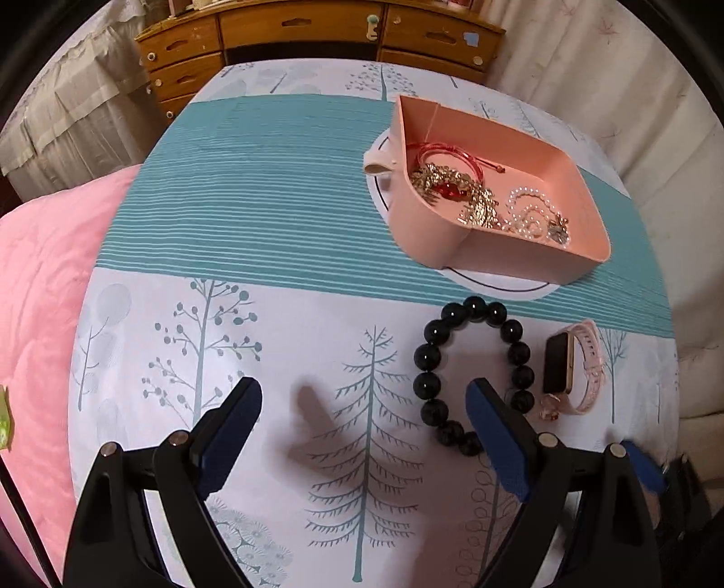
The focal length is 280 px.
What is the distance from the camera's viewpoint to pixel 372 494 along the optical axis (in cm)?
12.9

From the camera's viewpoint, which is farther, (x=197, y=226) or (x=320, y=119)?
(x=320, y=119)

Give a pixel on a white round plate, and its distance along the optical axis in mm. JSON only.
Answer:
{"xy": [378, 199], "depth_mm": 190}

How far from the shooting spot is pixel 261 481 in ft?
0.412

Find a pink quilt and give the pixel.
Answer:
(36,294)

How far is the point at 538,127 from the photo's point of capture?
270mm

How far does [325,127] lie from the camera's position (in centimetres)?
21.4

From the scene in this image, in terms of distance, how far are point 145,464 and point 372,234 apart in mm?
173

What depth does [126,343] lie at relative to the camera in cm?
14.0

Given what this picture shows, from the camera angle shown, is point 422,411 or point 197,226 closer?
point 422,411

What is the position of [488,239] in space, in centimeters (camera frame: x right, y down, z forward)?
(7.1, -3.7, 14.0)

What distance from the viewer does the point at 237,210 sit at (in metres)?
0.178

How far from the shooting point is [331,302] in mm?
162

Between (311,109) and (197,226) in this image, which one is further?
(311,109)

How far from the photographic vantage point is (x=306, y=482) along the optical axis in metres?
0.128

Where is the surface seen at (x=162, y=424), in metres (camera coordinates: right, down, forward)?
(-0.121, 0.071, 0.128)

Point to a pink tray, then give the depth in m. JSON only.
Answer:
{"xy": [542, 258], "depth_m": 0.150}

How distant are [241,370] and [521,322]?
0.181 m

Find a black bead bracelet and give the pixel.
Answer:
[472, 370]

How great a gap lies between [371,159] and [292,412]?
16.1 centimetres

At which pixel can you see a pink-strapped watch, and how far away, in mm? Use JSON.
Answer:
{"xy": [572, 366], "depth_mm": 136}

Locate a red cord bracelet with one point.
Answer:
[446, 153]

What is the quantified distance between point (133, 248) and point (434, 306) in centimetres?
22.8
